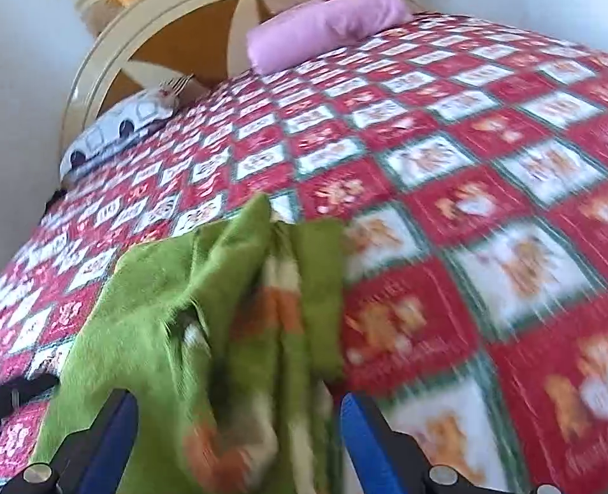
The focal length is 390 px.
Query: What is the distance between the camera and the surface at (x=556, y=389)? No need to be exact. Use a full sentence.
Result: The surface at (x=556, y=389) appears at a camera distance of 0.15 metres.
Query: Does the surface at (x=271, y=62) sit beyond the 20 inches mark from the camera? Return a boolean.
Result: true
